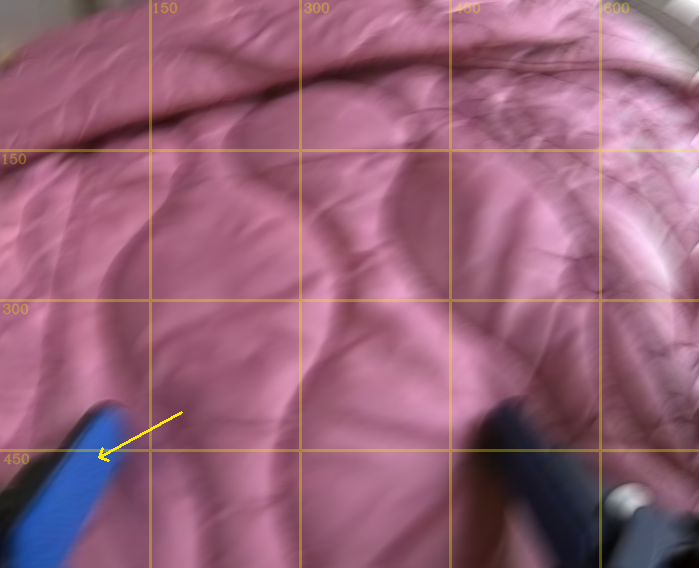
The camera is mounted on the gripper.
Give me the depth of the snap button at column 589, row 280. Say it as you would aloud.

Thirteen centimetres.

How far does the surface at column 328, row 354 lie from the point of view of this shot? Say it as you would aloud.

Eleven centimetres.

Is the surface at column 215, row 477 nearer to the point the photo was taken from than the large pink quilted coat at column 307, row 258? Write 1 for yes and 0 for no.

1

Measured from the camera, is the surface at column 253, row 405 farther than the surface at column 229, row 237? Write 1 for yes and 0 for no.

0

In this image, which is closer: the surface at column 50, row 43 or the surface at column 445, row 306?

The surface at column 445, row 306.

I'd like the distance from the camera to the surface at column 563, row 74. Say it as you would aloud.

Twenty-two centimetres.

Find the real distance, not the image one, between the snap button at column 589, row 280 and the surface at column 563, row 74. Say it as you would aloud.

Sixteen centimetres.

